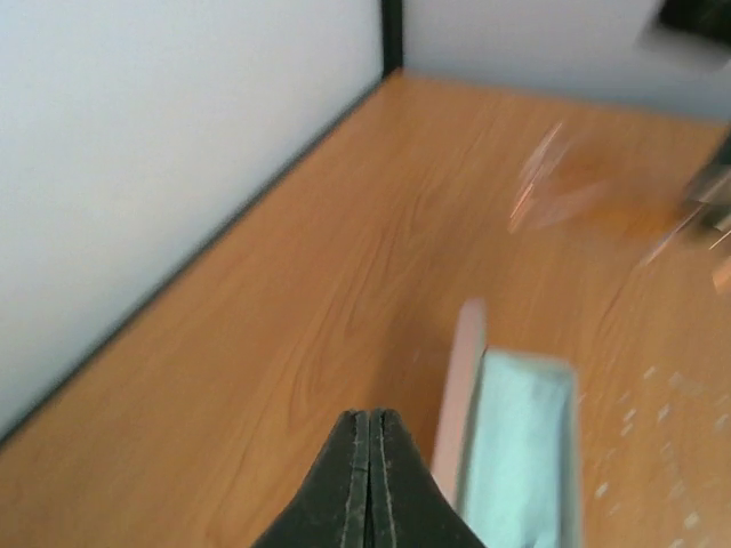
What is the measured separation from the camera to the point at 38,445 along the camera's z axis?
1.141 ft

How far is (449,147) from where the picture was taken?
57.8 cm

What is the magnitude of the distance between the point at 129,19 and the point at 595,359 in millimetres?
474

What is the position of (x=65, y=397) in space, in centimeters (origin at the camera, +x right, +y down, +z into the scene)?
(-25.1, 10.4, 37.5)

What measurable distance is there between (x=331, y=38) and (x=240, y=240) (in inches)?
13.26

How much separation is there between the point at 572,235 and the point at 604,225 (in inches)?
1.51

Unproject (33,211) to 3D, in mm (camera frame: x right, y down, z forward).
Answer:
(-255, -50, 344)

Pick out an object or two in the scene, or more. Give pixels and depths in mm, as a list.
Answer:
- case (459,388): 267 mm

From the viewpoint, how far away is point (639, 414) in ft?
1.076

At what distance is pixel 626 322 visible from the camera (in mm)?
382

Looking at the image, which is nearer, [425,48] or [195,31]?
[195,31]

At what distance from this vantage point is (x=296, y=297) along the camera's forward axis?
1.411ft

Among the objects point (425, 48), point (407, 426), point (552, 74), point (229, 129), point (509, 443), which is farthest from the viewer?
point (425, 48)

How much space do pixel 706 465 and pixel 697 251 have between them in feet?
0.716

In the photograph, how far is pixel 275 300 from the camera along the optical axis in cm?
43.0

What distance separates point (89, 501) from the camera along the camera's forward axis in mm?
317

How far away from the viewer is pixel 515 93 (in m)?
0.661

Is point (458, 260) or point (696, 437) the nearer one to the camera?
point (696, 437)
